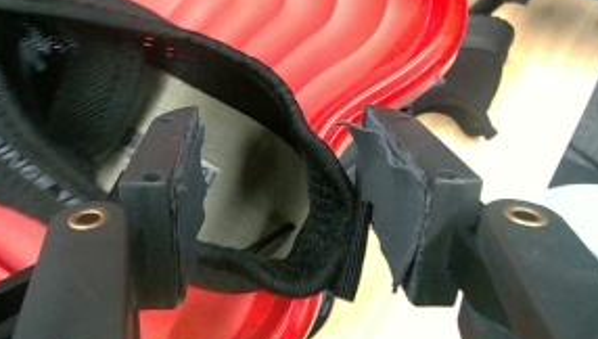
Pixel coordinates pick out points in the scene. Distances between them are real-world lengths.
The distance separating point <272, 308> and point <174, 13> is roughly 15.2 centimetres.
Point <400, 227> has a depth from the camera of 9.4 centimetres.
Point <174, 13> has a depth from the camera of 21.9 centimetres.
The depth of point <272, 308> is 21.7 centimetres.
Weighing point <513, 116> against point <289, 47> for camera distance, the nearer is point <289, 47>.
Relative to the camera, point <323, 101> sits at a depth of 24.4 centimetres.
